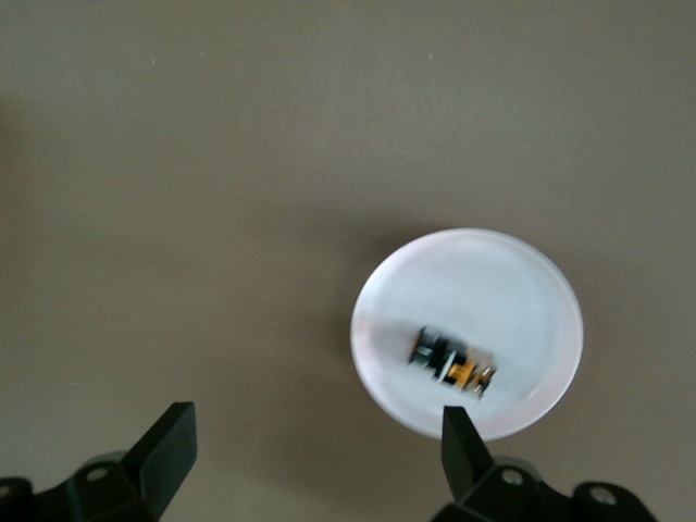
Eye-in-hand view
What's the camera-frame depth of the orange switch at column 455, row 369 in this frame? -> Approximately 337 mm.
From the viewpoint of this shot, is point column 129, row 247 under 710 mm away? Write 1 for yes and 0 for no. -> 1
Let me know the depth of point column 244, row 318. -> About 402 mm from the camera.
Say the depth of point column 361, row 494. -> The camera is 417 mm from point column 361, row 494.
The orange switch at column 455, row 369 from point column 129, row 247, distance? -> My estimate is 324 mm.
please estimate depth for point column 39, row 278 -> The camera is 437 mm from point column 39, row 278.
